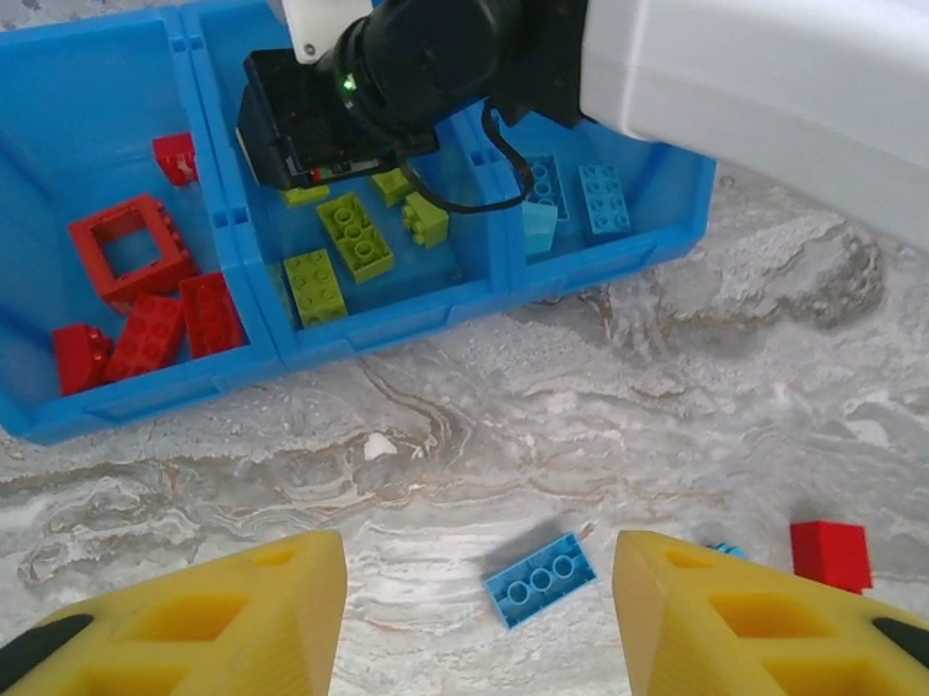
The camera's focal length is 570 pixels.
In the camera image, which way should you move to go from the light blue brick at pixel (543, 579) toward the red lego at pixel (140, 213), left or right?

Left.

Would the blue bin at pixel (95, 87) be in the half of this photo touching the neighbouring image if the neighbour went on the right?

No.

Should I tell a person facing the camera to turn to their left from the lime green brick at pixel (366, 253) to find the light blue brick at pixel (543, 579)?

Yes.

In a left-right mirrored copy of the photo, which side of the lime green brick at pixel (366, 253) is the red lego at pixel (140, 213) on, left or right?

Right.

